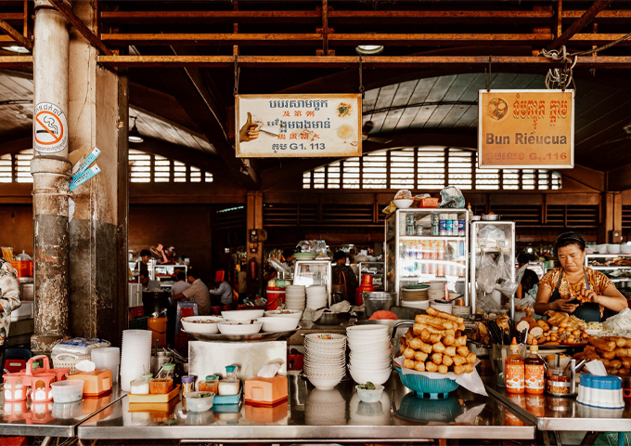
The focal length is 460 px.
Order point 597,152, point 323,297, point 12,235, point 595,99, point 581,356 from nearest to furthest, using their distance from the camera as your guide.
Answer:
point 581,356
point 323,297
point 595,99
point 597,152
point 12,235

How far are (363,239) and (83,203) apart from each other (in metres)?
7.75

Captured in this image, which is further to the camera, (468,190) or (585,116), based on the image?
(468,190)

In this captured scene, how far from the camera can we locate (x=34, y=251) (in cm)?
305

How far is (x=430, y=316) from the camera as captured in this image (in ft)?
8.59

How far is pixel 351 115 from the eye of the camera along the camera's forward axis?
3.33 m

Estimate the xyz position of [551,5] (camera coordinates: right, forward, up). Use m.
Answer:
(1.69, 3.27, 1.56)

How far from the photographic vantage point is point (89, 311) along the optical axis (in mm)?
3279

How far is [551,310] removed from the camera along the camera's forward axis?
3584 mm

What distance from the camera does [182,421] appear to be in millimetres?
2119

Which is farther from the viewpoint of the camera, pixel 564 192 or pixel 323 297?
pixel 564 192

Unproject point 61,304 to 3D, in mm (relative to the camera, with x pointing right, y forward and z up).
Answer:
(-1721, 3092, -551)

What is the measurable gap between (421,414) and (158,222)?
10772mm

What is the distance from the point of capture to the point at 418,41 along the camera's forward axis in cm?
331

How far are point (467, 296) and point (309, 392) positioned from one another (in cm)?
390

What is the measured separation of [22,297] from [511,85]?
7.13m

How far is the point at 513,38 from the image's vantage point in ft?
10.7

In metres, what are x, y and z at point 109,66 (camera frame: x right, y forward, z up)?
(-1.60, 3.53, 1.21)

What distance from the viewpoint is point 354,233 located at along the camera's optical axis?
416 inches

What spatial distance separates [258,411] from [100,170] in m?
2.01

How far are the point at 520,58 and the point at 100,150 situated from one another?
3182mm

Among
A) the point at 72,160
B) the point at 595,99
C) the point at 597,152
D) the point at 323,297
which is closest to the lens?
the point at 72,160
